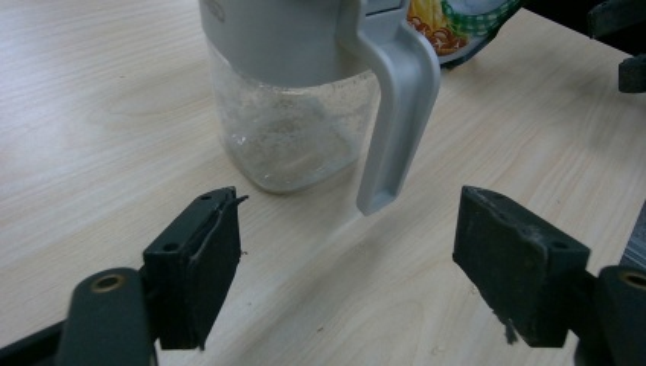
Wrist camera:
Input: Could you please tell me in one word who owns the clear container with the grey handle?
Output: Unknown
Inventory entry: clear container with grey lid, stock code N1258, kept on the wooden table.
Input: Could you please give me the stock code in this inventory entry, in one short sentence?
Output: The stock code is N1258.
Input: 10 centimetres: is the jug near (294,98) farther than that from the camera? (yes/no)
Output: yes
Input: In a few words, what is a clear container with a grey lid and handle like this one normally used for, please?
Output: Holding and pouring contents
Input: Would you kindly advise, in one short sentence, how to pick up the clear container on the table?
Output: Grip it firmly by its grey handle and keep it upright.
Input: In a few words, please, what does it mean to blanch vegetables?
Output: Boil briefly, then cool quickly
